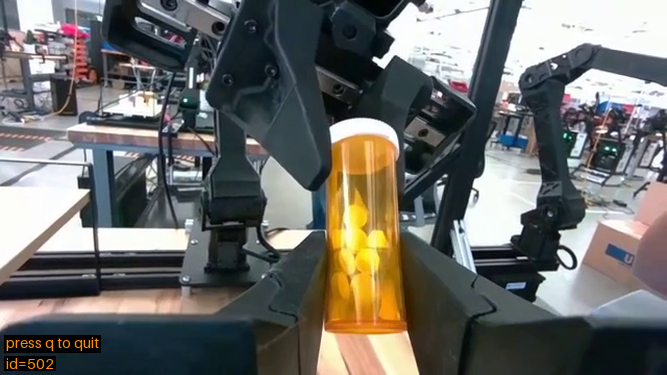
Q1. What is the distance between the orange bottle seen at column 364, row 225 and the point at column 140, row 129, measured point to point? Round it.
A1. roughly 1.5 m

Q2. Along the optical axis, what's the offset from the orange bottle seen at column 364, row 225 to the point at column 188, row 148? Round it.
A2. roughly 1.3 m

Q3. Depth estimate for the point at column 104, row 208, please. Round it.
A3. roughly 1.4 m

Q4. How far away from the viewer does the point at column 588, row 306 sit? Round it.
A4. roughly 2.1 m

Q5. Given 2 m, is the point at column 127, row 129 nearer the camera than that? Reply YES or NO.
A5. YES

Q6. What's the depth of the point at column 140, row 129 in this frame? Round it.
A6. roughly 1.4 m

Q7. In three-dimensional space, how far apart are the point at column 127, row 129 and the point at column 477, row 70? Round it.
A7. roughly 1.3 m

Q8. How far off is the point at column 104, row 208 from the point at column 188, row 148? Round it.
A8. roughly 0.5 m

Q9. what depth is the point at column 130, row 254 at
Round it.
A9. roughly 0.5 m

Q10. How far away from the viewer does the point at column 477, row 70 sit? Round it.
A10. roughly 0.5 m

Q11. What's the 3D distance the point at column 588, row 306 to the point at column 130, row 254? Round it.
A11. roughly 2.6 m

